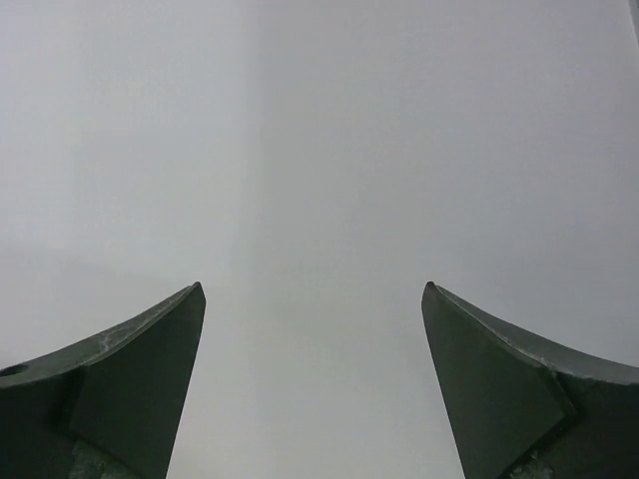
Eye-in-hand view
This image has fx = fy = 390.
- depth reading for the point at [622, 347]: 31 centimeters
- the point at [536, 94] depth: 34 centimeters
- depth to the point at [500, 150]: 35 centimeters
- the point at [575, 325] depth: 31 centimeters
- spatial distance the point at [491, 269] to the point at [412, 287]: 7 centimeters
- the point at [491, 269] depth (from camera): 33 centimeters
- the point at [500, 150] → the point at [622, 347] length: 19 centimeters
